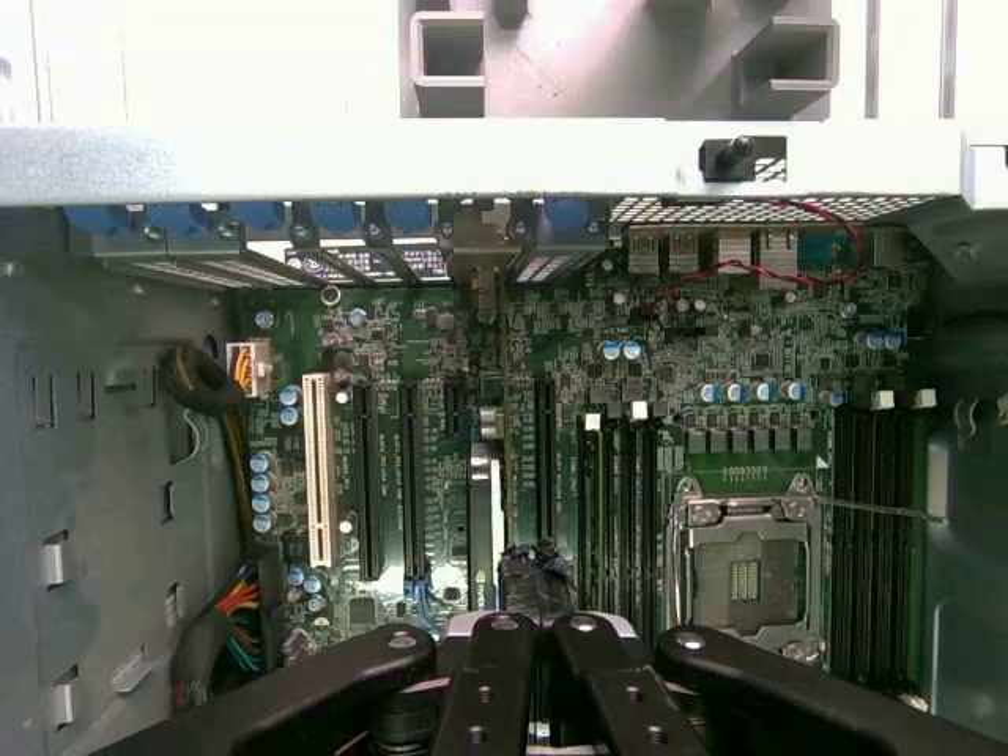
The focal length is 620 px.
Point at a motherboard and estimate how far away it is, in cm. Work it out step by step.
Pixel: (615, 421)
Edges: (253, 452), (836, 448)
Span in pixels = √((836 − 253)² + (452 − 448)²) = 583 px
Real span ≈ 27.3 cm
Distance = focal length × real span ÷ span in pixels = 620 × 27.3 ÷ 583 = 29.0 cm
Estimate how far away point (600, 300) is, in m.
0.285
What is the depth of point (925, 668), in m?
0.299
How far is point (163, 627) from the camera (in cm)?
21.7
